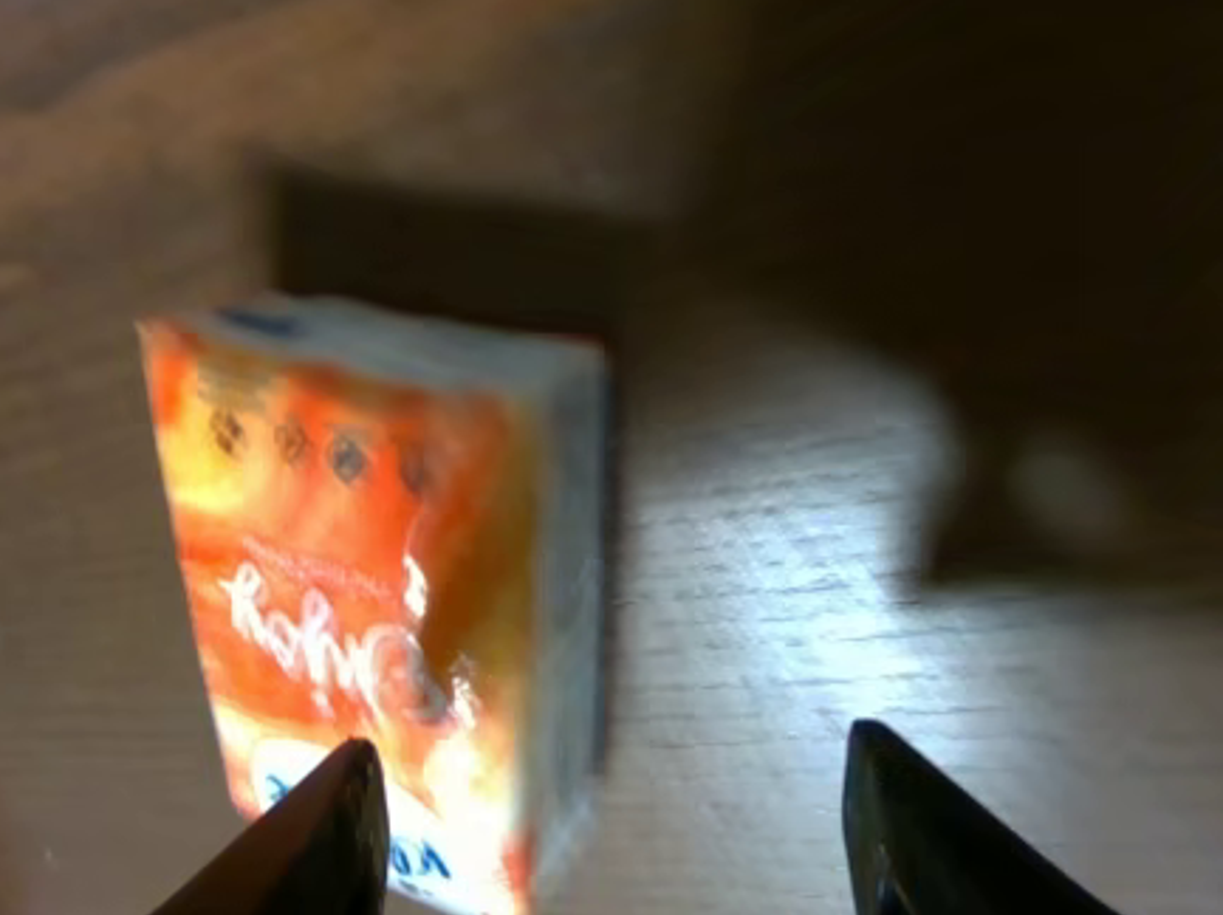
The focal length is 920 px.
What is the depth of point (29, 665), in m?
0.190
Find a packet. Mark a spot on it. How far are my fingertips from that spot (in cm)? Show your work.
Where the fingertips would meet: at (594, 812), depth ≈ 9.5 cm
Packet: at (382, 439), depth ≈ 9.6 cm
Ahead = object depth − fingertip depth = 9.6 − 9.5 = 0.1 cm
Right of the fingertips ≈ -2.2 cm
Down from the fingertips ≈ -3.9 cm
Total distance = √(ahead² + right² + down²) = √(0.1² + (-2.2)² + (-3.9)²) = 4.5 cm
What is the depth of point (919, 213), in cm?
9.2
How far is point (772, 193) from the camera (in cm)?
9.7
